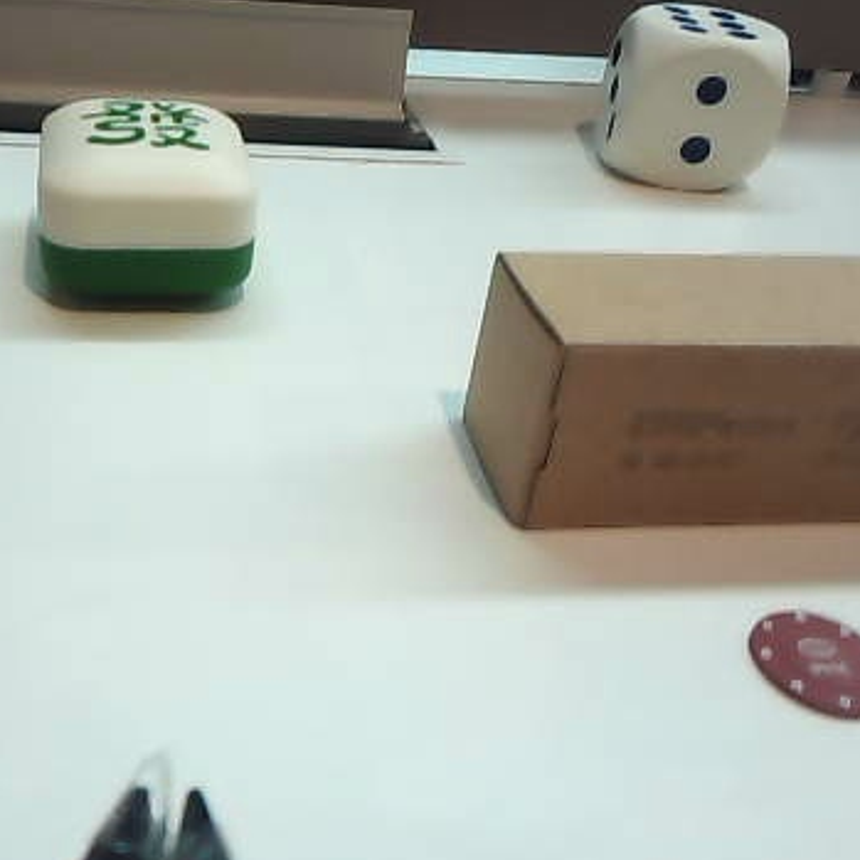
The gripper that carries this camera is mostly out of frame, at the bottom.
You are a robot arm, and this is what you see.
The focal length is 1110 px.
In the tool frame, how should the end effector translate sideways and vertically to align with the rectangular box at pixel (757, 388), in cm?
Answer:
15.3cm to the right and 8.4cm down
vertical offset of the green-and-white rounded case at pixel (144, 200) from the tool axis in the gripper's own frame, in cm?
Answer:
6.3cm down
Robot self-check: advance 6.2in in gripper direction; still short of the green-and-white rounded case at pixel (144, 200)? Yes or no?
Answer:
yes
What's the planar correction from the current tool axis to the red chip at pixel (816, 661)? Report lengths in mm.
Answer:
160mm to the right and 139mm down
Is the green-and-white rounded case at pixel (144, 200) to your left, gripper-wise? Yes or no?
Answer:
yes
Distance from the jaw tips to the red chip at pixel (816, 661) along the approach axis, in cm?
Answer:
17.4cm
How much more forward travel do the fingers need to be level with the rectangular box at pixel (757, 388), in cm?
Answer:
23.1cm
